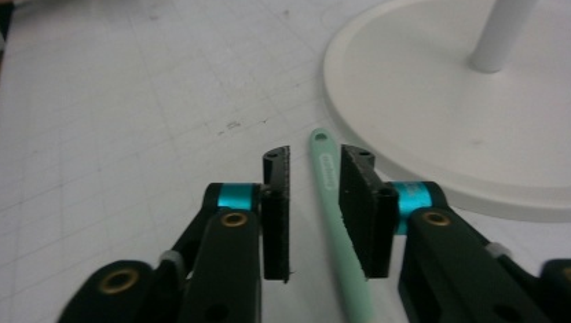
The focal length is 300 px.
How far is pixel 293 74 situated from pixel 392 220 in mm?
170

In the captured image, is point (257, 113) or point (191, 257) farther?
point (257, 113)

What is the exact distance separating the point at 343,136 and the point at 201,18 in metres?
0.206

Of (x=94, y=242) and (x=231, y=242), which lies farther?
(x=94, y=242)

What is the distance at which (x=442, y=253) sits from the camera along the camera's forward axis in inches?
2.26

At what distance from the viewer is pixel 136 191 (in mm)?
173

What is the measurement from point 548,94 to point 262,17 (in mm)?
227

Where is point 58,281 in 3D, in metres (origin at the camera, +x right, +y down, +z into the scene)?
(-0.112, 0.059, 0.146)

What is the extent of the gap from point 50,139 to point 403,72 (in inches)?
9.70

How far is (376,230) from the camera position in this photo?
7.3 cm

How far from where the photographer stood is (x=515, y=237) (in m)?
0.136

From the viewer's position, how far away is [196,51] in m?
0.257

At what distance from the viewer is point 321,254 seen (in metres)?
0.139

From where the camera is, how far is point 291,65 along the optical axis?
0.754ft

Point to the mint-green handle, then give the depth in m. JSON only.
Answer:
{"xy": [330, 176], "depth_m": 0.160}

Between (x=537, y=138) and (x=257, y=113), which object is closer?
(x=537, y=138)

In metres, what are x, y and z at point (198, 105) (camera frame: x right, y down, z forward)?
(-0.062, -0.040, 0.213)

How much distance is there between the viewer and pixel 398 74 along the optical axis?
190 mm
